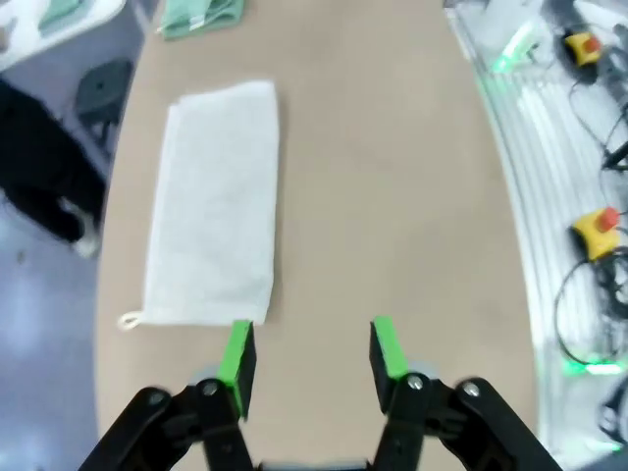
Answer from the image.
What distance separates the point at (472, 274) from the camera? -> 42.6 centimetres
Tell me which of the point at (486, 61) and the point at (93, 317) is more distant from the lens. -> the point at (93, 317)
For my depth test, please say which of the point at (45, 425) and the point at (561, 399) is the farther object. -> the point at (45, 425)
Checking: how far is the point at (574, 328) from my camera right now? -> 51.5 centimetres
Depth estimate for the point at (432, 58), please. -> 52.0 centimetres
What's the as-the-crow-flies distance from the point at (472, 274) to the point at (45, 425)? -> 191.9 centimetres
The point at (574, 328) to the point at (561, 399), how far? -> 13.3 centimetres
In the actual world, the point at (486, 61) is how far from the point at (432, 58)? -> 25.9 centimetres
